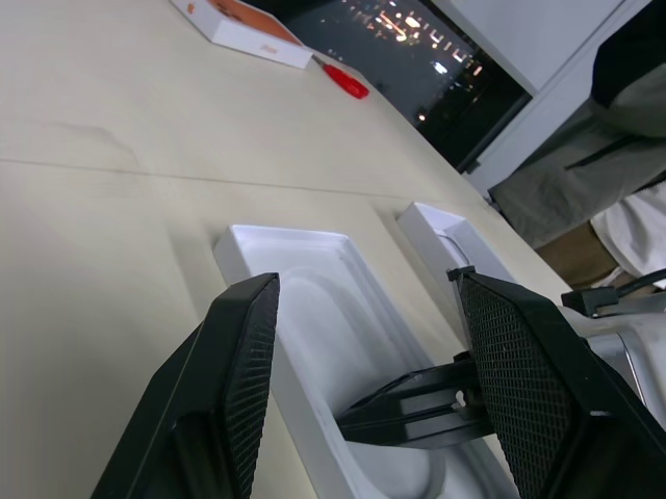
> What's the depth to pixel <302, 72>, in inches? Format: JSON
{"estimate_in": 22.8}
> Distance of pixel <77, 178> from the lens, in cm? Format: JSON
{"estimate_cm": 20.1}
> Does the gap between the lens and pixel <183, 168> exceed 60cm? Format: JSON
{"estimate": false}
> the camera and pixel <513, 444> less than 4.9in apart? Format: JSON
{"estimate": true}
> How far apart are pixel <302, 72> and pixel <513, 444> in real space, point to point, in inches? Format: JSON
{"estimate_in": 23.2}
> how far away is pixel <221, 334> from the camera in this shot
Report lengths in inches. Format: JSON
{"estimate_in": 2.8}
